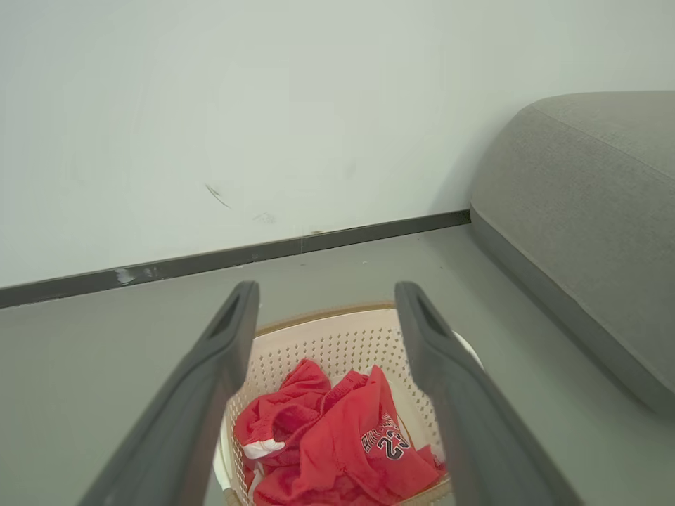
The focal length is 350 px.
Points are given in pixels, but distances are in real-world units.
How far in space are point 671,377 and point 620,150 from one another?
0.31m

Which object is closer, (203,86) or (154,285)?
(203,86)

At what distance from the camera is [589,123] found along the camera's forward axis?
508mm

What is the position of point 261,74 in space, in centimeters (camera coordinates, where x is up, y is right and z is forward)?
(25.5, -10.8, 48.3)

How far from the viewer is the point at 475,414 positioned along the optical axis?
2.54 inches

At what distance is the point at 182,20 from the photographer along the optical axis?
408 millimetres

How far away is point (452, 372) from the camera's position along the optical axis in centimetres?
7.3

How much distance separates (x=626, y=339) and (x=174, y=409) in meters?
0.61

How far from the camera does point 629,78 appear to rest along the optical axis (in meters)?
0.70

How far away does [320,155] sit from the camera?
1.995ft

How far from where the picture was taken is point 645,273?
1.432 feet

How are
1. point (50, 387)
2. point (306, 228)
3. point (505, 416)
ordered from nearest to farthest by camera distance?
point (505, 416), point (50, 387), point (306, 228)

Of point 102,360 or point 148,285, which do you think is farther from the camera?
point 148,285

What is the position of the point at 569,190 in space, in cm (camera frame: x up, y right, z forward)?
(9.4, 35.2, 51.8)

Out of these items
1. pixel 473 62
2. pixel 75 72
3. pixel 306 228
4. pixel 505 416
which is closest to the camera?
pixel 505 416

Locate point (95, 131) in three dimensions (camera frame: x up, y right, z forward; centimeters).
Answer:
(16.7, -33.3, 46.1)

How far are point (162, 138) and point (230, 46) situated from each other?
16.6 cm

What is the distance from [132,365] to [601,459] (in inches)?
27.22

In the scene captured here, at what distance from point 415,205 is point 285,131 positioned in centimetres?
35.2

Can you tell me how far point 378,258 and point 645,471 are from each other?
0.53 meters

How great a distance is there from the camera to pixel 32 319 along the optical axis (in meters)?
0.57

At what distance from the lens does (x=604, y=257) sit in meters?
0.48

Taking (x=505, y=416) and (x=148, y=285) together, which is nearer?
(x=505, y=416)
